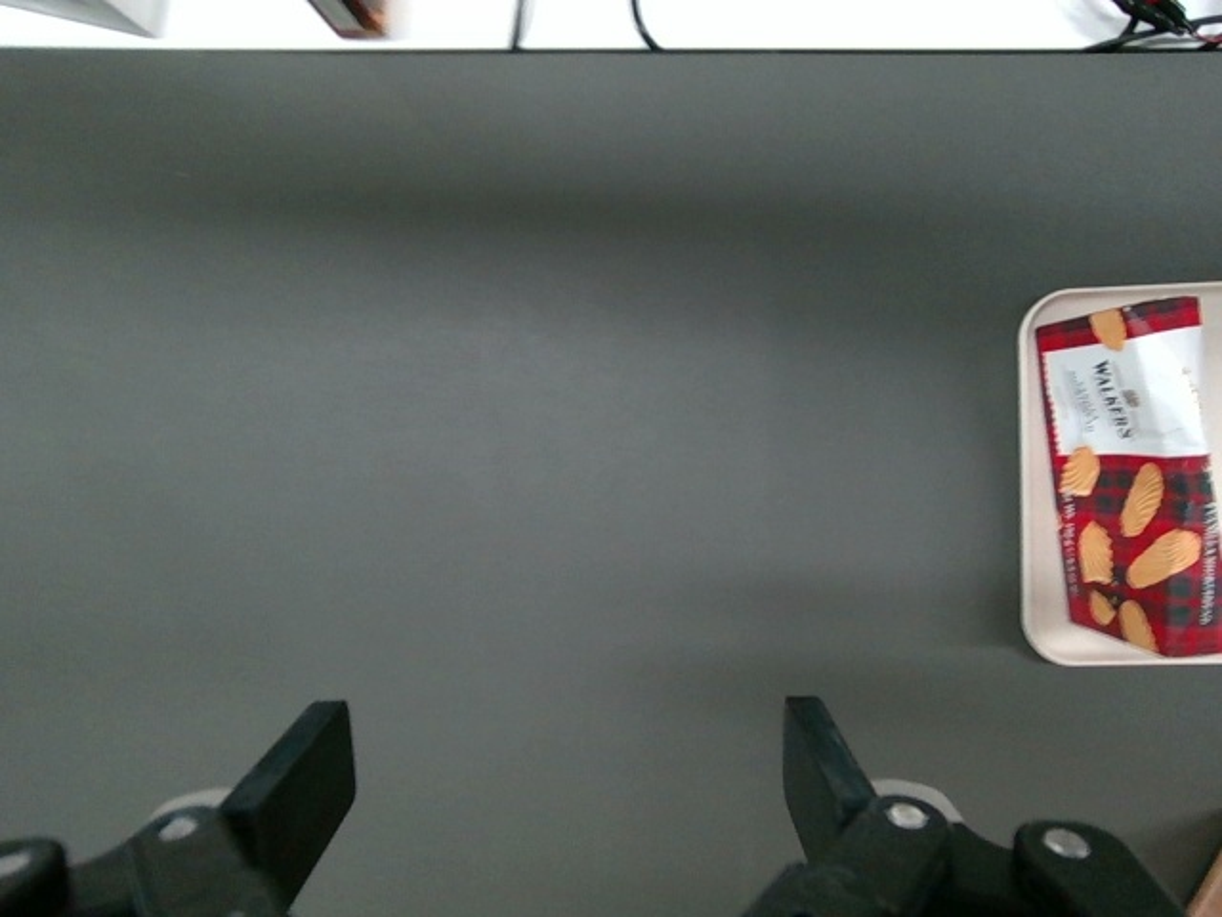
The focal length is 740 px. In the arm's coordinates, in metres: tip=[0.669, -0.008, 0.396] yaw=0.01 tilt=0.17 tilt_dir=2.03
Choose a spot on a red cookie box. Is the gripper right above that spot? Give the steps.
Red cookie box: pixel (1131, 474)
Where the gripper would land: (636, 531)
Offset right in the image ≈ 0.312 m
Offset up in the image ≈ 0.042 m
Image right, in the arm's axes = (cos(yaw), sin(yaw)) = (cos(0.01), sin(0.01)) = (1.000, 0.010)
Image up, in the arm's axes = (-sin(yaw), cos(yaw)) = (-0.010, 1.000)
Move = offset right × image right + offset up × image up = 0.312 × (1.000, 0.010) + 0.042 × (-0.010, 1.000) = (0.312, 0.045) m
New position = tip + move = (0.669, -0.008) + (0.312, 0.045) = (0.981, 0.037) m
Length of the move = √(0.312² + 0.045²) = 0.315 m
Lined up (within 0.02 m)? 0.315 ≥ 0.02, so no
